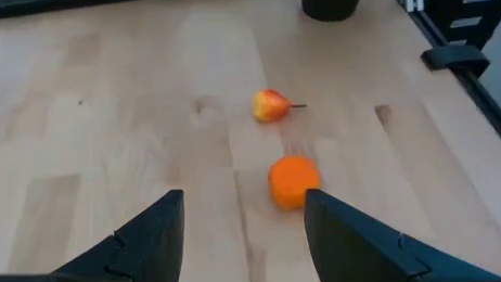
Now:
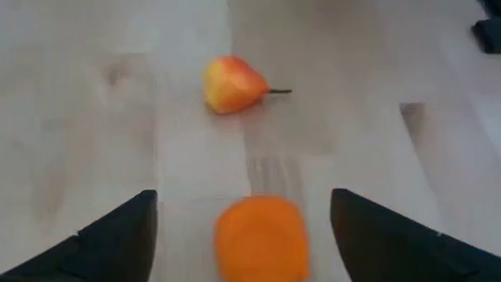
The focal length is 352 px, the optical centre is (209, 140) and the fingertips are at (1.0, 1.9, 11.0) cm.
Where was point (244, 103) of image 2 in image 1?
[278, 115]
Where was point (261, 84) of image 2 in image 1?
[287, 103]
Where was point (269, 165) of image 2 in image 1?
[296, 146]
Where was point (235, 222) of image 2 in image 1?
[278, 172]
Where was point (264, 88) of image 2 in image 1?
[289, 105]
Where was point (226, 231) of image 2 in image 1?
[274, 177]
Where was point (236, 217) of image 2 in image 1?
[278, 168]
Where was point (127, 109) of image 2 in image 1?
[210, 125]
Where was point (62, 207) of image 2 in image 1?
[180, 179]
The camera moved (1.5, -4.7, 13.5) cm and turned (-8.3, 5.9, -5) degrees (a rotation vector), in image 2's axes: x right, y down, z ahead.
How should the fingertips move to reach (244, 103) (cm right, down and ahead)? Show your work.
Same point in image 1: (278, 115)
Lens distortion: small
With the camera's turn undone = (278, 115) rotated by (8.3, -5.9, 5) degrees = (246, 68)
Parallax in y = 68 - 103 = -35 px
Pixels from centre = 68 - 140 = -72 px
Depth = (focal length × move down - pixels from centre × move ahead) / parallax = (352 × (-4.7) - (-72) × 13.5) / (-35) = (-1654.4 - (-972)) / (-35) = -682.4 / (-35) = 19.5 cm
Right of the camera = (x - centre x) × depth / focal length = (244 - 209) × 19.5 / 352 = 1.9 cm
Down from the camera = (y - centre y) × depth / focal length = (103 - 140) × 19.5 / 352 = -2.0 cm
From the fingertips = (right, down, depth) - fingertips = (1.9, -2.0, 19.5) - (1.0, 1.9, 11.0) = (0.9, -3.9, 8.5) cm
Between the fingers? no
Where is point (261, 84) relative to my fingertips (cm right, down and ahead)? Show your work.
Same point in image 1: (287, 103)
Lens distortion: small
With the camera's turn undone = (287, 103) rotated by (8.3, -5.9, 5) degrees = (256, 57)
Parallax in y = 57 - 84 = -27 px
Pixels from centre = 57 - 140 = -83 px
Depth = (focal length × move down - pixels from centre × move ahead) / parallax = (352 × (-4.7) - (-83) × 13.5) / (-27) = (-1654.4 - (-1120.5)) / (-27) = -533.9 / (-27) = 19.8 cm
Right of the camera = (x - centre x) × depth / focal length = (261 - 209) × 19.8 / 352 = 2.9 cm
Down from the camera = (y - centre y) × depth / focal length = (84 - 140) × 19.8 / 352 = -3.1 cm
From the fingertips = (right, down, depth) - fingertips = (2.9, -3.1, 19.8) - (1.0, 1.9, 11.0) = (1.9, -5.0, 8.8) cm
Between the fingers? no
